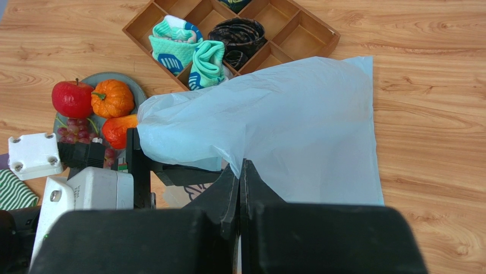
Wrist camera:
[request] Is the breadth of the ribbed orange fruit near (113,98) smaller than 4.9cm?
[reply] no
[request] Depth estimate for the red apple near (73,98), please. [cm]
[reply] about 46.3cm
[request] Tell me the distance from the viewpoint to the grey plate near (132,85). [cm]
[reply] about 50.7cm
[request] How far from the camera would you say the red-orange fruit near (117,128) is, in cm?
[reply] about 44.7cm
